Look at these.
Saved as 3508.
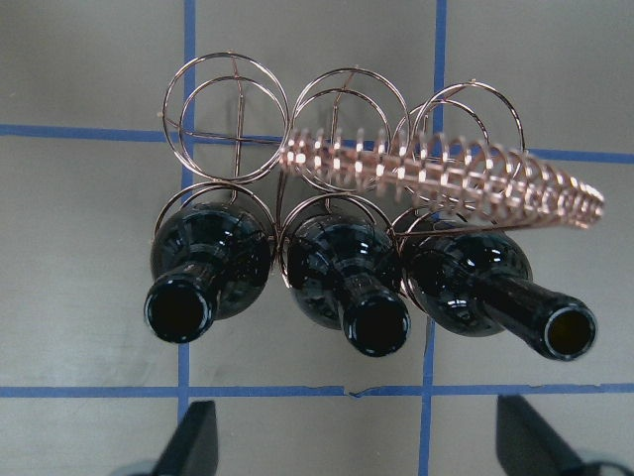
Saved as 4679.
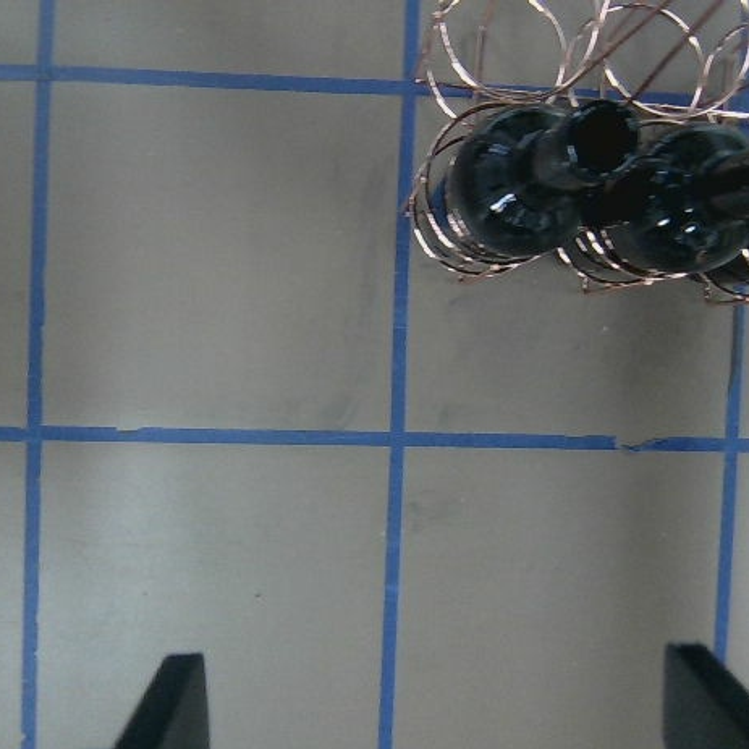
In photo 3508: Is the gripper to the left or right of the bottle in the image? Right.
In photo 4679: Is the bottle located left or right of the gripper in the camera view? Right.
